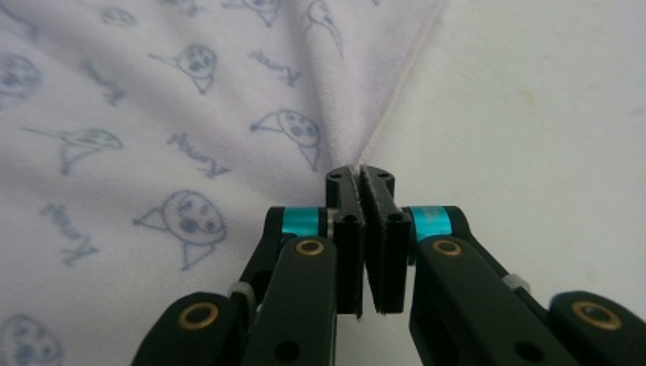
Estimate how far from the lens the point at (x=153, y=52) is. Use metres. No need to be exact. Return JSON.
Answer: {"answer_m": 0.14}
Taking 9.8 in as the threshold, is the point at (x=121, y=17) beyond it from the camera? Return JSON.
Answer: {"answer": false}
